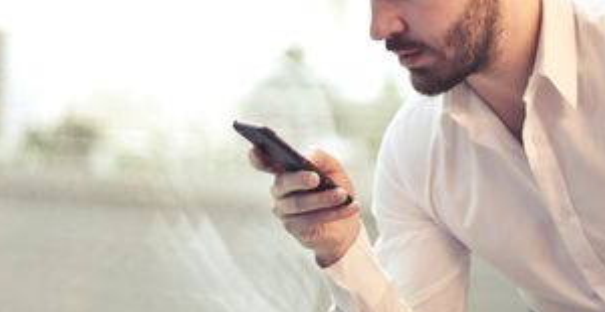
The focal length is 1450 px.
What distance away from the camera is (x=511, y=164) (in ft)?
6.39

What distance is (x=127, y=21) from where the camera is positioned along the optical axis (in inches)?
83.1

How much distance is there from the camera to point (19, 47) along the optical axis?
1948 mm

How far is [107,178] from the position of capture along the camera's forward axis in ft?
6.85

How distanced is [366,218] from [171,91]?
0.63 meters

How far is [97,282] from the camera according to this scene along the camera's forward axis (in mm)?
2082

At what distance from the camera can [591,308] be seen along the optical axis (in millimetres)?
1938

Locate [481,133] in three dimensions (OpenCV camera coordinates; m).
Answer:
(0.24, -0.03, 1.95)

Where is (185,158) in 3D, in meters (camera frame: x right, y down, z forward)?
(-0.18, 0.00, 2.23)

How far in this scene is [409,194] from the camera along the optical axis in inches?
79.1

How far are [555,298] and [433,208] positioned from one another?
0.21 metres

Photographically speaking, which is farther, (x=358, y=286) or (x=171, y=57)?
(x=171, y=57)

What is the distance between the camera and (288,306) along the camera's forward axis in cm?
247

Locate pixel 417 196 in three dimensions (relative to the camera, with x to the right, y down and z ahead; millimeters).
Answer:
(159, 56, 2000)

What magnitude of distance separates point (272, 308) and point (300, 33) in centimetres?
46

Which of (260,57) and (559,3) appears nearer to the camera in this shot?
(559,3)

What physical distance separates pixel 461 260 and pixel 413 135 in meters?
0.19

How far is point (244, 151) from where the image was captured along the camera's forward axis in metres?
2.34

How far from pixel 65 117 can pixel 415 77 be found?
0.52 m

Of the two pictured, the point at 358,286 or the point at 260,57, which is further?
the point at 260,57

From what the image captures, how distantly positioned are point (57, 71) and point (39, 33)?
6 centimetres
